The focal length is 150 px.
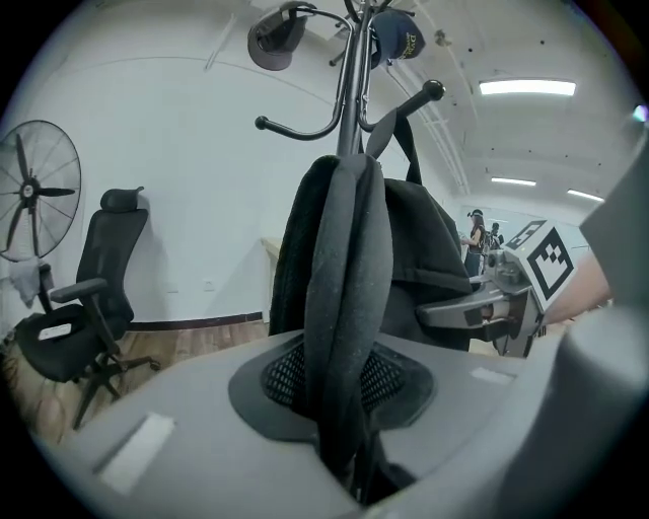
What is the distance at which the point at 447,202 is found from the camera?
141.75 inches

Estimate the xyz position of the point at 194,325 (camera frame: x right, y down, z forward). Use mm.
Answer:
(-1056, 561, 938)

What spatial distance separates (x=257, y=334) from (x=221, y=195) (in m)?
1.069

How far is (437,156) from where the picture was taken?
265.5 cm

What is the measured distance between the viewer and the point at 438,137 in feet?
5.951

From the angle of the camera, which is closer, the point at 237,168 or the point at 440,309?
the point at 440,309

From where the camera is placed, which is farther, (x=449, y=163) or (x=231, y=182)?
(x=449, y=163)

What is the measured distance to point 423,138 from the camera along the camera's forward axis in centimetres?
216.7

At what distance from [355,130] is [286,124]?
4.133ft

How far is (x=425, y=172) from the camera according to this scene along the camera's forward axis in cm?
244.9

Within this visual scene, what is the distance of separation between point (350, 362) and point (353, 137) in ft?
0.822

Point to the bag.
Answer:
(345,303)

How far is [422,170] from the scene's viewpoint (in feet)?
7.746

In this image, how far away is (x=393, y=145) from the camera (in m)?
1.769

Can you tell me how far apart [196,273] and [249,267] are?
1.320 ft

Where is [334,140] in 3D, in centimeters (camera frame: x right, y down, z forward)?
(7.9, -111.5, 126.1)

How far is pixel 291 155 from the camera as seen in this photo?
1091 mm

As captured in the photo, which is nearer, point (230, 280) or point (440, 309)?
point (440, 309)

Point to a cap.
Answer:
[399,35]
